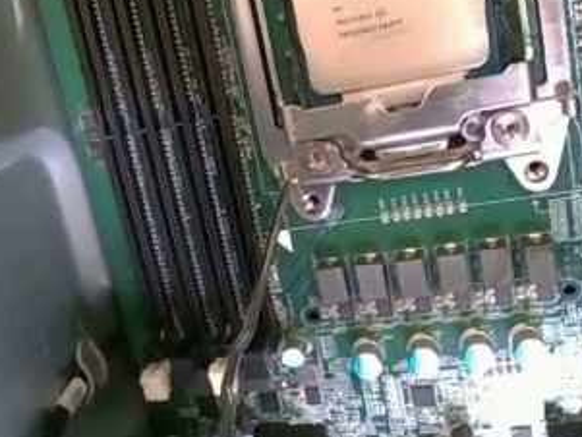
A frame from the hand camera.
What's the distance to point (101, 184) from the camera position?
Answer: 213 millimetres
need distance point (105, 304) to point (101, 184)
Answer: 36 millimetres
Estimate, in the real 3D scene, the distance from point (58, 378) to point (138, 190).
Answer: 55 millimetres
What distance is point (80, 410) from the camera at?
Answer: 200 millimetres
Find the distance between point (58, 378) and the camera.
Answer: 198 millimetres
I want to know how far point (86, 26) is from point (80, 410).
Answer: 102 millimetres
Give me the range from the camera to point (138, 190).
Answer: 210 millimetres
